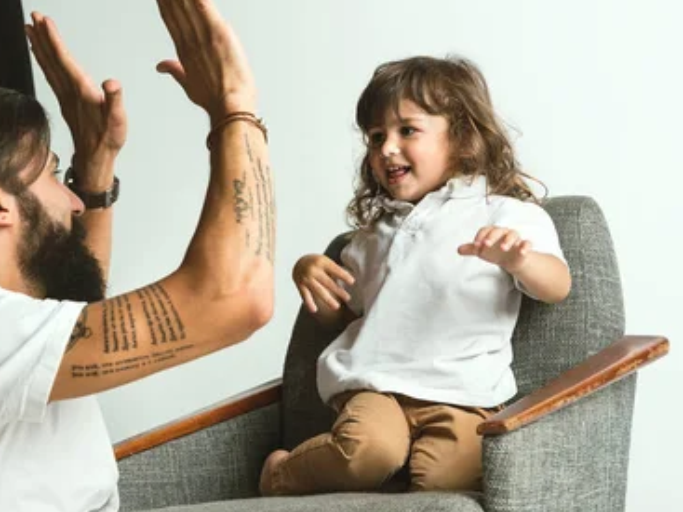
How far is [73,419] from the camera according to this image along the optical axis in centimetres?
171

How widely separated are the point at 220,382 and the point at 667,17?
1272mm

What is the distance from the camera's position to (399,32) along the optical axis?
3.27 m

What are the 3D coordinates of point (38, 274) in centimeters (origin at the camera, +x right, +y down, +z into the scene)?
(-36, 2, 173)

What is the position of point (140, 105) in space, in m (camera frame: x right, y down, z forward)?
(-0.47, -0.35, 3.42)

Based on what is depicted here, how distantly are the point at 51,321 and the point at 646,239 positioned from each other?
1880 millimetres

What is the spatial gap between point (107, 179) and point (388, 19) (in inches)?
54.3

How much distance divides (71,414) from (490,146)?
3.70ft

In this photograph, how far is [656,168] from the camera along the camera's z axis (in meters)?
3.12

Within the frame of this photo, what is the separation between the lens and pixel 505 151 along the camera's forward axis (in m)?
2.62

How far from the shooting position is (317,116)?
331 cm

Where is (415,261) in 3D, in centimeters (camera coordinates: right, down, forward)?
(13, 1, 249)

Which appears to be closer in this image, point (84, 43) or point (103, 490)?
point (103, 490)

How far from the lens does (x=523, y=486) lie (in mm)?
2001

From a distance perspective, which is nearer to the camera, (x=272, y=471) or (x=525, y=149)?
(x=272, y=471)

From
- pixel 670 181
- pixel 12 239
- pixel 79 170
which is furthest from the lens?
pixel 670 181

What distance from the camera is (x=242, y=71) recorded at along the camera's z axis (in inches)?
61.1

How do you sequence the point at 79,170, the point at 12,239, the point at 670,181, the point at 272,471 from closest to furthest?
the point at 12,239, the point at 79,170, the point at 272,471, the point at 670,181

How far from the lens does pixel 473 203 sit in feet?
8.30

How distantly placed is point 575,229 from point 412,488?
0.52m

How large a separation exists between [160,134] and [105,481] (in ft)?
5.78

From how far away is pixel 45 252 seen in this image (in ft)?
5.71

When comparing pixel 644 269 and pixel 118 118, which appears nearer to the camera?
pixel 118 118
